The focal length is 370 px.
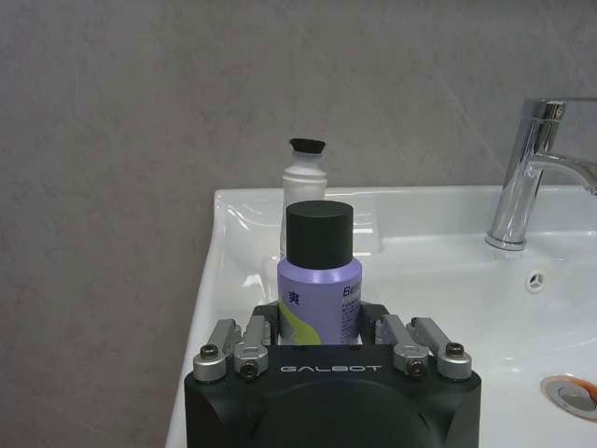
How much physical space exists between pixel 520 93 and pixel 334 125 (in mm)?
272

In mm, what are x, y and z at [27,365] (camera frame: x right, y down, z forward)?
(-390, 197, 521)

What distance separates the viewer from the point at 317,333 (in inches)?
7.88

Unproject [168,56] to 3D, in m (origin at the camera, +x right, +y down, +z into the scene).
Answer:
(-0.154, -0.201, 0.429)

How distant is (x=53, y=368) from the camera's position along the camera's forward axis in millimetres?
529

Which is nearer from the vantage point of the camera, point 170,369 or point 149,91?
point 149,91

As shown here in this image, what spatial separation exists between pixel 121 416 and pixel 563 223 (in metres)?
0.75

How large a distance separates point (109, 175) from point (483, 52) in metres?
0.51

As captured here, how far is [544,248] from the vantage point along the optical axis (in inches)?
19.68

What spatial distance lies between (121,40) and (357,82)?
0.933 ft

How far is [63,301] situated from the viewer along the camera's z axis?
500 mm

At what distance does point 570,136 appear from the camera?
1.793ft

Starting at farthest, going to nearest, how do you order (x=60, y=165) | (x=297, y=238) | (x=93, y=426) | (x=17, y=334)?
(x=93, y=426) → (x=17, y=334) → (x=60, y=165) → (x=297, y=238)

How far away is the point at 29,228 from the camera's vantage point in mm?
463

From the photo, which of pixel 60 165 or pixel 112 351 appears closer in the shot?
pixel 60 165

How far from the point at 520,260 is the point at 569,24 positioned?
32.8cm

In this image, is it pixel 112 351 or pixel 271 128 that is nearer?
pixel 271 128

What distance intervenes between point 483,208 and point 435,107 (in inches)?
6.33

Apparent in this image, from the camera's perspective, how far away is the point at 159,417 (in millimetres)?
586

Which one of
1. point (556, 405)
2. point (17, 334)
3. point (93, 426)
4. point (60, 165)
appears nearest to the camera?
point (556, 405)

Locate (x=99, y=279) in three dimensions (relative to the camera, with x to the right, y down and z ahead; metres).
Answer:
(-0.274, 0.070, 0.498)

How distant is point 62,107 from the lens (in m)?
0.43

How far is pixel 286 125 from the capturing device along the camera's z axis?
474 millimetres
